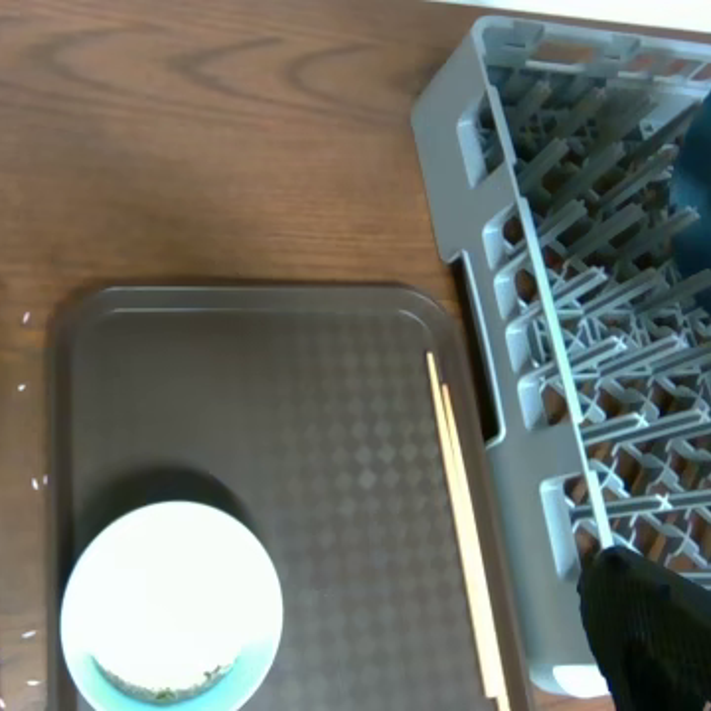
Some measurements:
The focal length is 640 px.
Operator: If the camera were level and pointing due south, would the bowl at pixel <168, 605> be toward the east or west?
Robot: east
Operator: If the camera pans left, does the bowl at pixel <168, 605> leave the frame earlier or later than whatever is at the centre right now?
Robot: later
